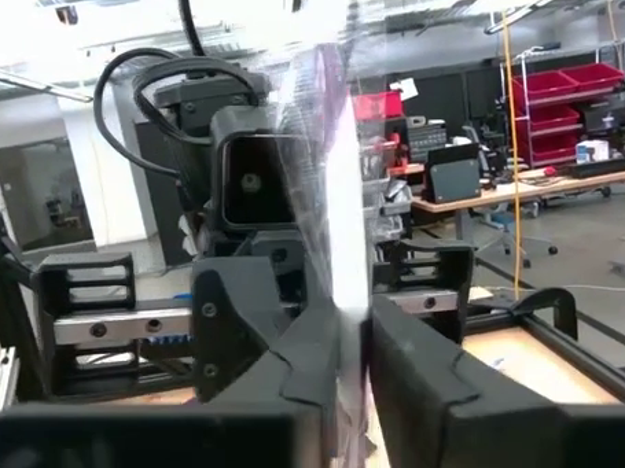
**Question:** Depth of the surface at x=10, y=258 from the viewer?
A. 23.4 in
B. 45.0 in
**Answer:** A

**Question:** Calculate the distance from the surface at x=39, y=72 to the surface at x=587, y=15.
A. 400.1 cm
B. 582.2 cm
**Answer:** B

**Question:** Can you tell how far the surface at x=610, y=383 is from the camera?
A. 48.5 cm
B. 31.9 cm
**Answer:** A

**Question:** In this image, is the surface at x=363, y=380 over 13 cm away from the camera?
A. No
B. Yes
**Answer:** A

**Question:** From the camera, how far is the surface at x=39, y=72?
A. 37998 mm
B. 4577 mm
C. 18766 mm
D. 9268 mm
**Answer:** B

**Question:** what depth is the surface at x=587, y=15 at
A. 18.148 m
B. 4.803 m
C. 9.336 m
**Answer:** B

